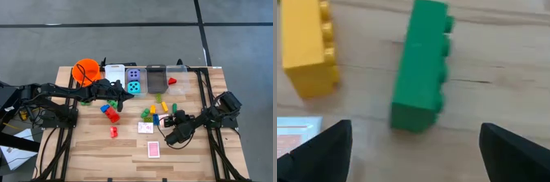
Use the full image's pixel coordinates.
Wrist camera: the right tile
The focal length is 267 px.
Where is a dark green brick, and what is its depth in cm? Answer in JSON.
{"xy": [420, 65], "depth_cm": 12.6}
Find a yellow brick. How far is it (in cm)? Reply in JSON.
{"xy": [306, 33], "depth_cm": 13.1}
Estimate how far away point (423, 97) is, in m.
0.119
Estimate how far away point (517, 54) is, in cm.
16.9
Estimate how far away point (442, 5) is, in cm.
14.3
